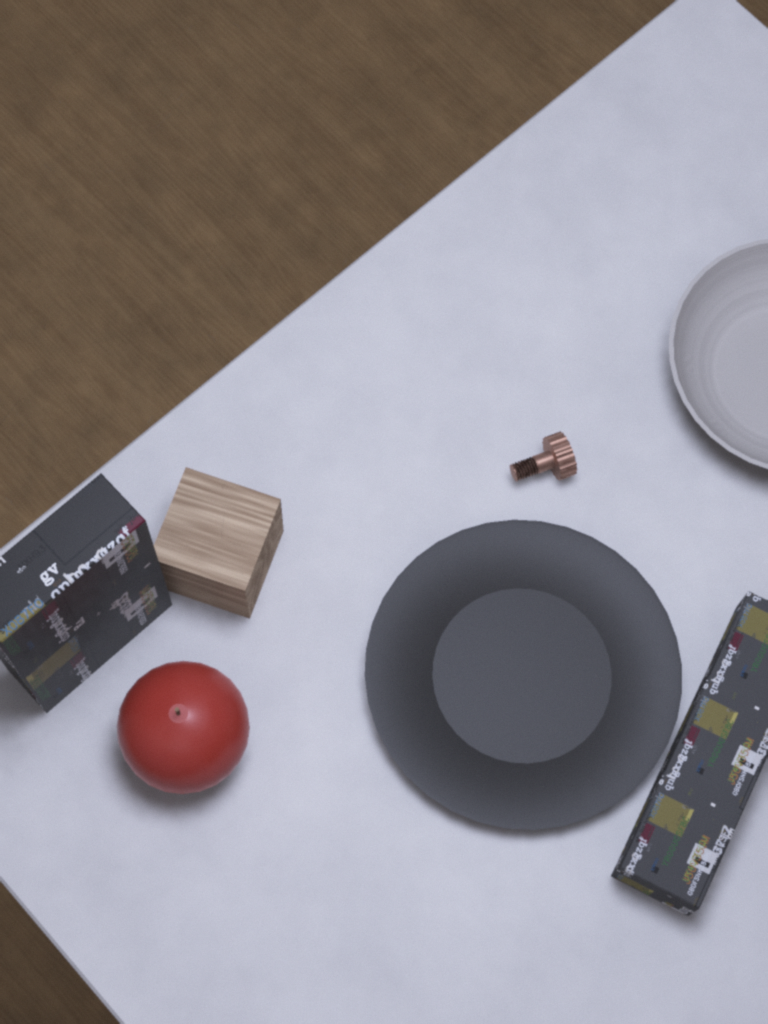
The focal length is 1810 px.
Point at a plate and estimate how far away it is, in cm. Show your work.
Location: (523, 674)
Edge pixels: (365, 675), (681, 675)
Apparent size = 681 - 365 = 316 px
True size ≈ 19.0 cm
Depth = focal length × true size / apparent size = 1810 × 19.0 / 316 = 108.8 cm
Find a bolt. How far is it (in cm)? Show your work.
Location: (549, 459)
Edge pixels: (512, 473), (572, 451)
Apparent size = √((572 - 512)² + (473 - 451)²) = 64 px
True size ≈ 3.9 cm
Depth = focal length × true size / apparent size = 1810 × 3.9 / 64 = 110.3 cm
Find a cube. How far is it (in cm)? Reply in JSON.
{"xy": [218, 541], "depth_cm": 106.0}
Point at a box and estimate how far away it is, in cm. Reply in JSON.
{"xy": [77, 592], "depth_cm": 96.2}
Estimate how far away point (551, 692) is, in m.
1.093
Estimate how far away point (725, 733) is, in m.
1.053
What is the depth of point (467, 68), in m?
2.147
